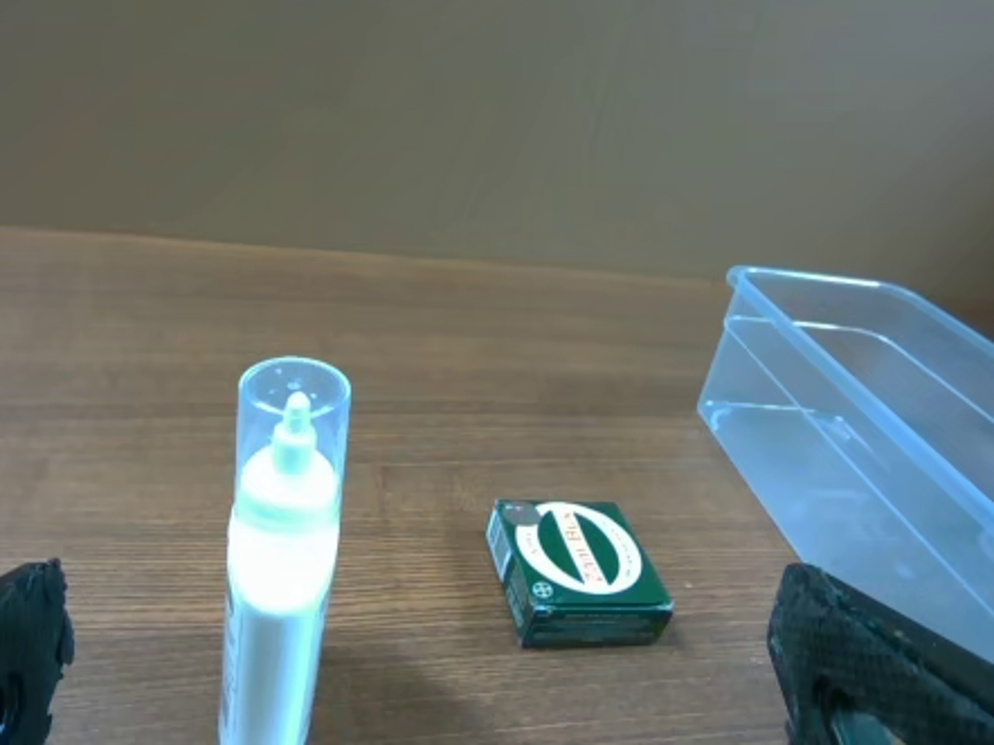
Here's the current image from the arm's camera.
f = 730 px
**Relative to the container near [860, 392], is the camera's pointing error a leftward one?**
yes

**To reach the bottle near [275, 633] from the image centre, should the gripper move away from or towards the image's left edge?**
towards

